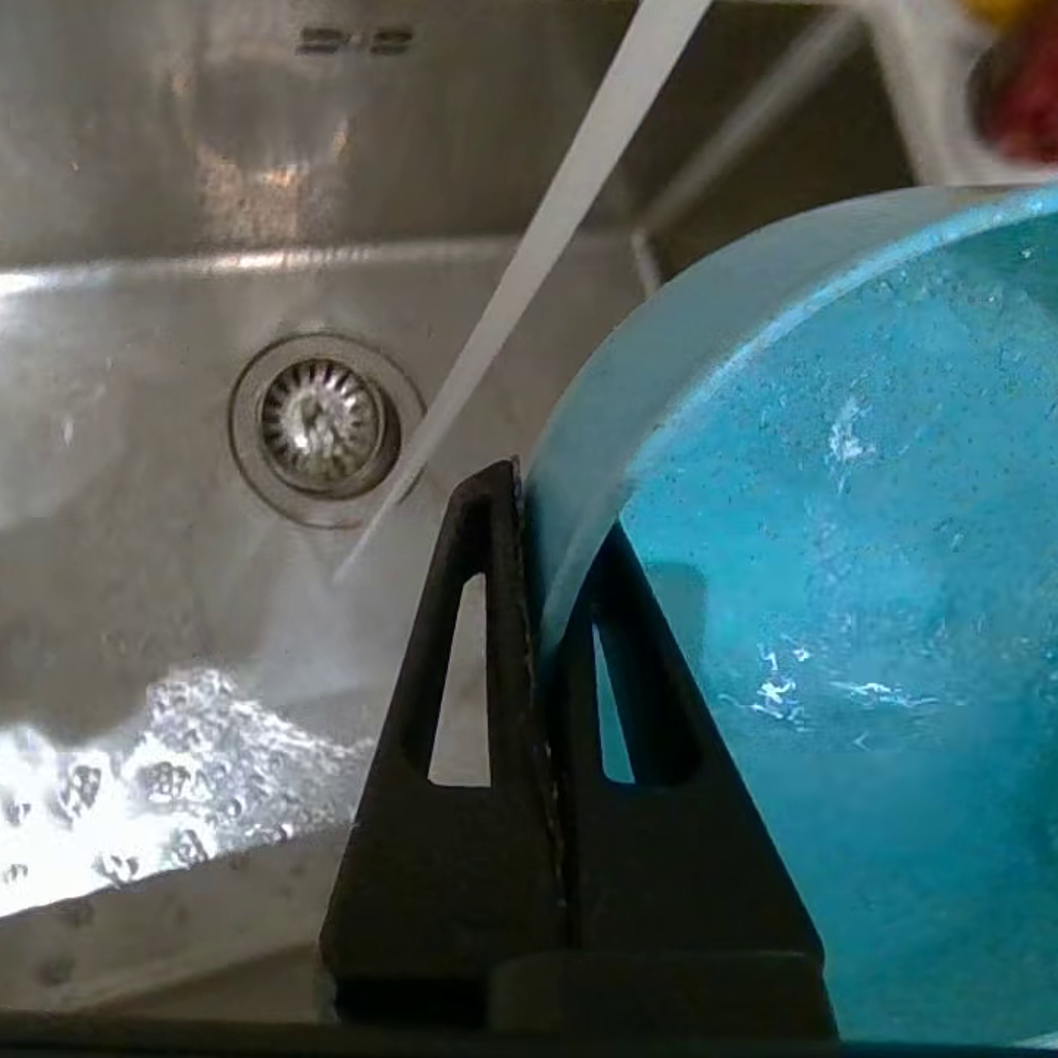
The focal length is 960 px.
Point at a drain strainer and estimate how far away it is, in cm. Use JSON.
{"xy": [326, 406], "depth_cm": 53.9}
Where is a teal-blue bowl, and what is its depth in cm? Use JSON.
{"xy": [966, 431], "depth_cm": 14.0}
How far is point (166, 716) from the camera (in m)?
0.48
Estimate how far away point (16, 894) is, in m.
0.44
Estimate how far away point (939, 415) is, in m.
0.14
